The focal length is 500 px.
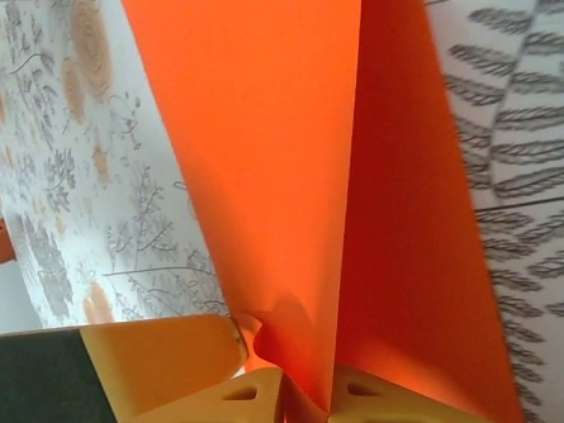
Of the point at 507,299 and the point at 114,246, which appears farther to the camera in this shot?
the point at 114,246

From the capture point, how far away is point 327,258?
0.109m

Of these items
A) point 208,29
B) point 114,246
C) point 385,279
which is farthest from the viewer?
point 114,246

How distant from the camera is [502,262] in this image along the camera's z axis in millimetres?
76

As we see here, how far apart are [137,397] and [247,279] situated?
4.3cm

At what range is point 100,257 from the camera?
27.7 centimetres

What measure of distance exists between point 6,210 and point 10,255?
12.7 centimetres

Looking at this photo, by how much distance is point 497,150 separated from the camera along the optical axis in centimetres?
7.2

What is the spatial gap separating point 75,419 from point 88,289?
229 millimetres

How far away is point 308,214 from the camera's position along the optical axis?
111 mm

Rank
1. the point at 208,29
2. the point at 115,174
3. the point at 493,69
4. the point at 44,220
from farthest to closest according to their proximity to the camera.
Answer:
the point at 44,220
the point at 115,174
the point at 208,29
the point at 493,69

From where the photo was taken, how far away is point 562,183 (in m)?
0.065

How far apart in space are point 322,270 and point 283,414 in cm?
3.3

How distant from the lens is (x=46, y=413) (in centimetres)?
11.2

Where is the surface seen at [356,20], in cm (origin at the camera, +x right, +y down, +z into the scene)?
(1.3, -3.3, 8.6)

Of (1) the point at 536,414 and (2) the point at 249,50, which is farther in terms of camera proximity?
(2) the point at 249,50

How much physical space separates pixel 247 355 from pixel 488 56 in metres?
0.107

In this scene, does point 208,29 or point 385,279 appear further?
point 208,29

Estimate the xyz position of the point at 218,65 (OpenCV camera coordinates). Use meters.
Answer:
(-0.016, -0.037, 0.125)

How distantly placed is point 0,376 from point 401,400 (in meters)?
0.090

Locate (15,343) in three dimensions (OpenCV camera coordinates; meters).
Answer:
(-0.061, 0.030, 0.115)

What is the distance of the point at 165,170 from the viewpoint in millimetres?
172

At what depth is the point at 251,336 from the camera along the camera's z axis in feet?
0.478
